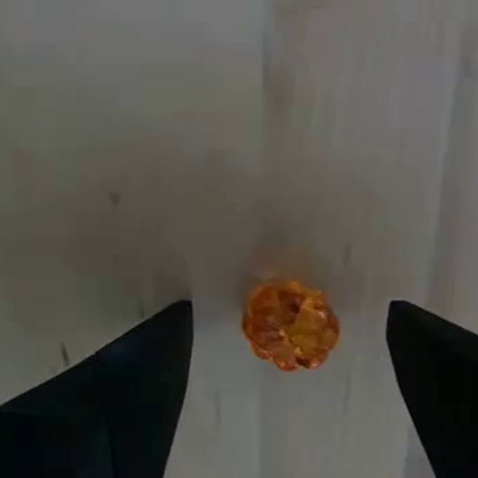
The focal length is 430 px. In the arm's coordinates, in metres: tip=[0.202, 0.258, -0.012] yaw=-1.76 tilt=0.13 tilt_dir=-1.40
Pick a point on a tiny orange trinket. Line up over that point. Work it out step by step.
Tiny orange trinket: at (290, 324)
Going straight down, the gripper lands at: (294, 314)
Error right in the picture ≈ -0.002 m
Error up in the picture ≈ 0.002 m
Picture right, in the arm's axes = (cos(yaw), sin(yaw)) = (cos(-1.76), sin(-1.76)) = (-0.188, -0.982)
Picture up, in the arm's axes = (-sin(yaw), cos(yaw)) = (0.982, -0.188)
Move = error right × picture right + error up × picture up = -0.002 × (-0.188, -0.982) + 0.002 × (0.982, -0.188) = (0.002, 0.002) m
New position = tip + move = (0.202, 0.258) + (0.002, 0.002) = (0.204, 0.260) m
Distance to move = √(0.002² + 0.002²) = 0.003 m
Lined up before moving (within 0.02 m)? 0.003 < 0.02, so yes
